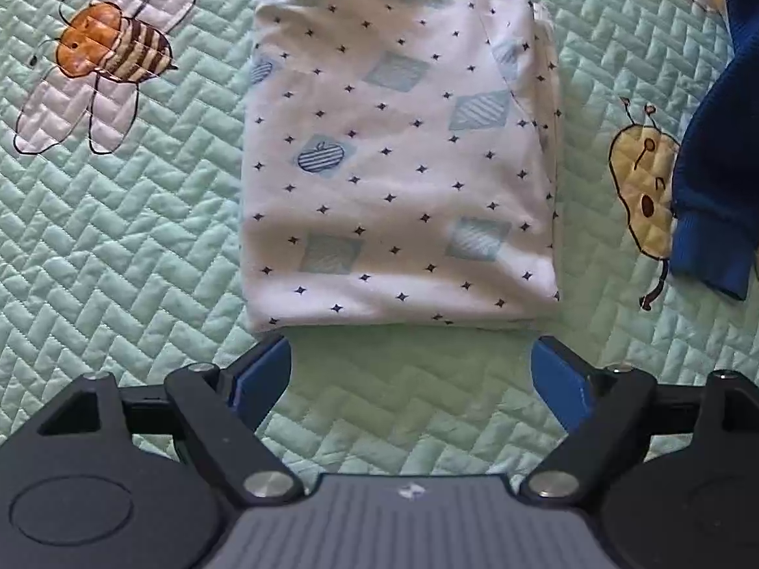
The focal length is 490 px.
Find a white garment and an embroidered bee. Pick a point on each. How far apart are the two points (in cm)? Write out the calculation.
White garment: at (399, 149), depth ≈ 26.1 cm
Embroidered bee: at (114, 43), depth ≈ 29.0 cm
Gap in the image plane ≈ 23.2 cm
Depth gap = 29.0 - 26.1 = 2.9 cm
Straight-line distance = √(gap in the image plane² + depth gap²) = √(23.2² + 2.9²) = 23.4 cm
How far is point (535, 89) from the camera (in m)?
0.26
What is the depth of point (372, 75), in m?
0.27
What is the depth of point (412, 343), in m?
0.26
